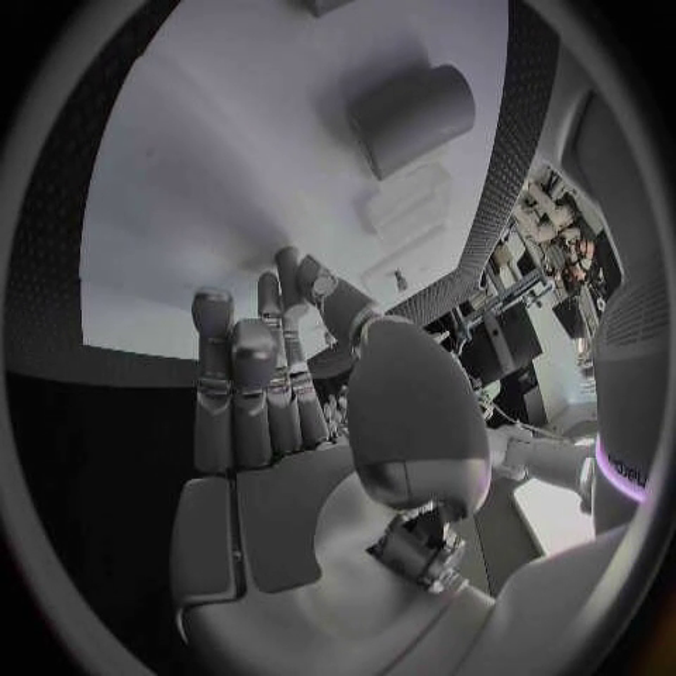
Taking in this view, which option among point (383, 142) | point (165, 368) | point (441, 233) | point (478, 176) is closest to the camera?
point (383, 142)

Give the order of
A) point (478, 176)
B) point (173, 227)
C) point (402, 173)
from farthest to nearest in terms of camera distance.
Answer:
point (478, 176)
point (402, 173)
point (173, 227)

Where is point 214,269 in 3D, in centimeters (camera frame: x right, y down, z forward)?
(-9.5, -4.4, 13.1)

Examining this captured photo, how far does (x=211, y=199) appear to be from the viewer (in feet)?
0.289

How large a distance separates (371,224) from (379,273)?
67 millimetres

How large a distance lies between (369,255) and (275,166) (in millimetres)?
122

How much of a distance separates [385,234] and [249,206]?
0.123 metres

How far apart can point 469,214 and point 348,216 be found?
16.5cm

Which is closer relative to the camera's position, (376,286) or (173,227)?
(173,227)

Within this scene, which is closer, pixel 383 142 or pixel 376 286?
pixel 383 142

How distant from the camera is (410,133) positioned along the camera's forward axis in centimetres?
6.1

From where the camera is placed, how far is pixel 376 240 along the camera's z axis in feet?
0.562

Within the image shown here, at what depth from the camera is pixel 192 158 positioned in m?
0.064

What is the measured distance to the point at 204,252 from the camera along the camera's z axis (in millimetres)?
115

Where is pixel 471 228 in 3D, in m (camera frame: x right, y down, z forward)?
(0.203, -0.128, 0.217)

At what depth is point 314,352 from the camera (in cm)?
39.6

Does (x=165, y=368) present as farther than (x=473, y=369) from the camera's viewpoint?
No

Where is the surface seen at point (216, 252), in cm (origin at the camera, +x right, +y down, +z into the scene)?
(-8.7, -5.1, 12.0)

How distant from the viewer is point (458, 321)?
3.683 ft

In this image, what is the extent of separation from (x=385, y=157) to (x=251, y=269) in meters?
0.124

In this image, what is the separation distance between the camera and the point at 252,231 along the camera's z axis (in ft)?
0.395

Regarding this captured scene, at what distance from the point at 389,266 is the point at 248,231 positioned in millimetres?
152

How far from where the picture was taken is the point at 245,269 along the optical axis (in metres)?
0.146
